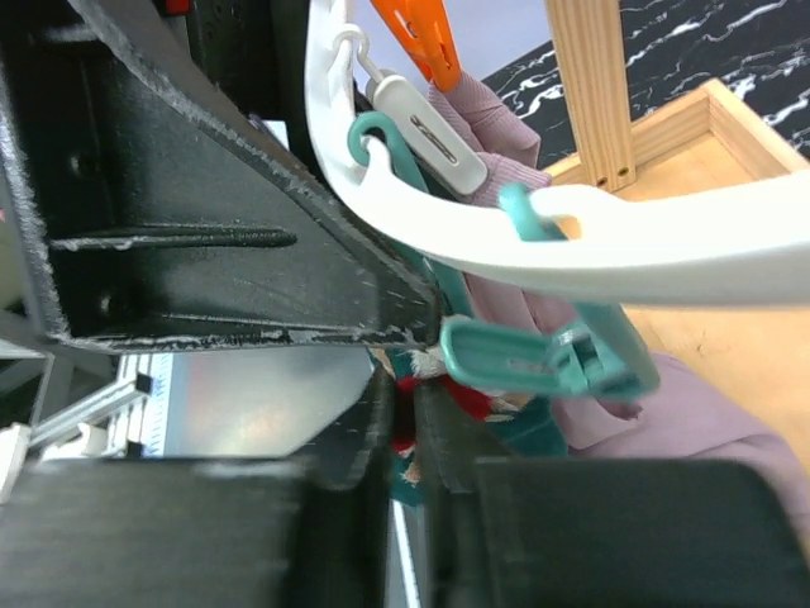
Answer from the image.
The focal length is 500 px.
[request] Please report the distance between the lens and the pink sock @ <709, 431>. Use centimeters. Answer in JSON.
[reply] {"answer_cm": 33.4}
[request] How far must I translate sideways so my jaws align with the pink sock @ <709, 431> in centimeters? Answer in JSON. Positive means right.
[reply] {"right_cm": 20.6}
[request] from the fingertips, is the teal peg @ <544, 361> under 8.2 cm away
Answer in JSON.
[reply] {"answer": true}
